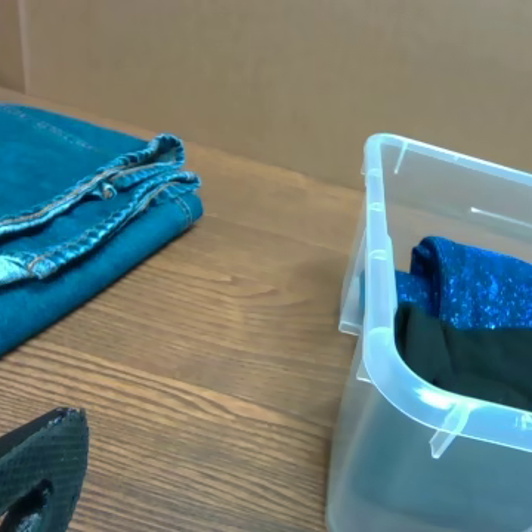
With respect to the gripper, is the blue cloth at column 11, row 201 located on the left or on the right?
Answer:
left
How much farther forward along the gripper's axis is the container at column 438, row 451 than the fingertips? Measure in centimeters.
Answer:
approx. 5.0cm
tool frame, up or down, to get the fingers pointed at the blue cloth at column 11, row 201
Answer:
down
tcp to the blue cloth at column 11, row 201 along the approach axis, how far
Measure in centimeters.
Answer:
approx. 25.4cm
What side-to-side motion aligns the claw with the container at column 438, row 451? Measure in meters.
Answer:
right 0.043m
